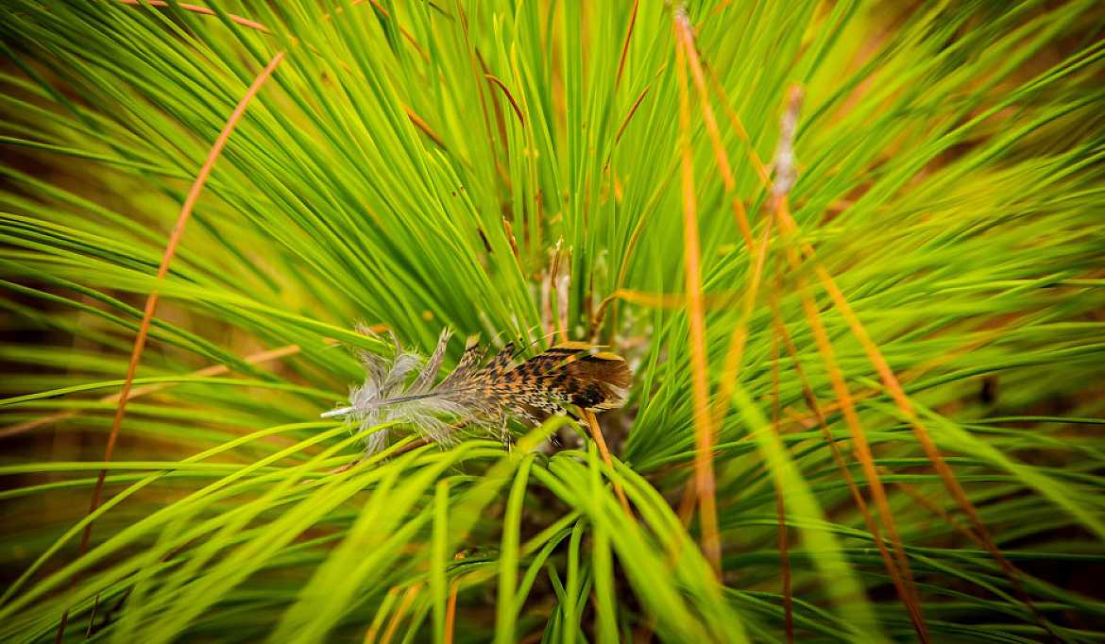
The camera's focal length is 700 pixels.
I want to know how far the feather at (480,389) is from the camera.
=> The feather at (480,389) sits 7.3 inches from the camera.
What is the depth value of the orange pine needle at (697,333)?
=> The orange pine needle at (697,333) lies at roughly 5.6 inches from the camera.
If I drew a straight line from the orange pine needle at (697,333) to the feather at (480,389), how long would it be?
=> A string stretched from the orange pine needle at (697,333) to the feather at (480,389) would measure 2.6 inches.
